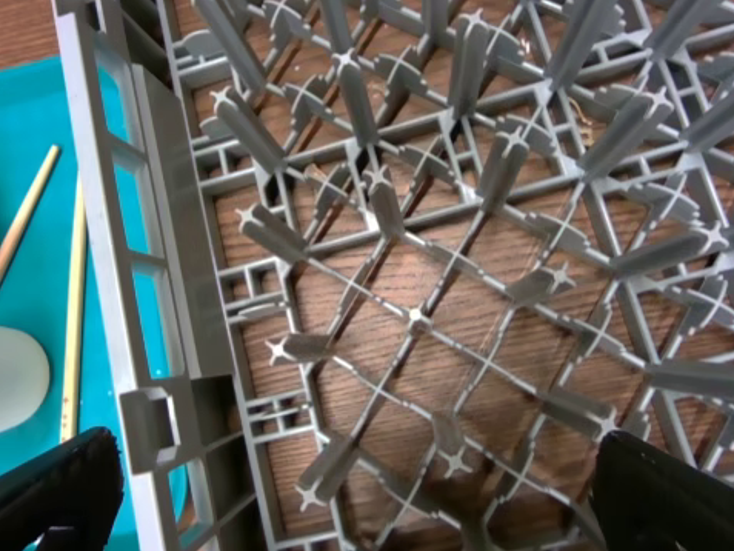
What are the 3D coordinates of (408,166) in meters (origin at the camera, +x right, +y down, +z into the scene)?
(0.023, -0.061, 0.280)

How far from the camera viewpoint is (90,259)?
30.0 centimetres

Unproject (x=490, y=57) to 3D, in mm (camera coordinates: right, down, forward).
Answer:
(66, -117, 268)

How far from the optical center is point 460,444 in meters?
0.182

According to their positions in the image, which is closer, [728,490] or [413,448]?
[728,490]

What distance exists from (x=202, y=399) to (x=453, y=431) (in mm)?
118

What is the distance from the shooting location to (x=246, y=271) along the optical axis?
27.2cm

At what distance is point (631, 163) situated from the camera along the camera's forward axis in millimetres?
259

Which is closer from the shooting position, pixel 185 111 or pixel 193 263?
pixel 193 263

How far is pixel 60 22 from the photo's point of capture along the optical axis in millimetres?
207

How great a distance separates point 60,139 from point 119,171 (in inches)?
1.94

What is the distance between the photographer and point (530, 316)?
0.868ft

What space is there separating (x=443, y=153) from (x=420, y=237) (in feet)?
0.172

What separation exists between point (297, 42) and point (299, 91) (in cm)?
5.8

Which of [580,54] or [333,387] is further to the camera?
[333,387]

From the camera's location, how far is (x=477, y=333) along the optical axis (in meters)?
0.266

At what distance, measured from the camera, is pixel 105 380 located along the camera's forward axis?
288 mm
